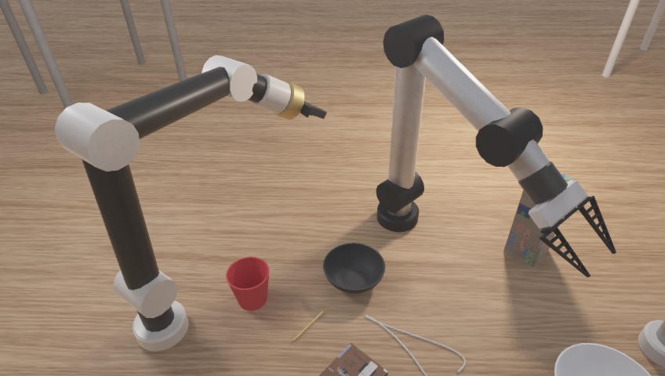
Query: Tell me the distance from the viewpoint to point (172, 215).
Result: Point (172, 215) sits about 113.3 cm away.
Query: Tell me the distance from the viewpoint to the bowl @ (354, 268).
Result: The bowl @ (354, 268) sits about 98.3 cm away.
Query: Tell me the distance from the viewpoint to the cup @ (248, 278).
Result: The cup @ (248, 278) sits about 93.2 cm away.
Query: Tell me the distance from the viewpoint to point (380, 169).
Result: Point (380, 169) sits about 127.2 cm away.
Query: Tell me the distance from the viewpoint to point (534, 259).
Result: Point (534, 259) sits about 97.1 cm away.
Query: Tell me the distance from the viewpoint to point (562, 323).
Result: Point (562, 323) sits about 87.4 cm away.
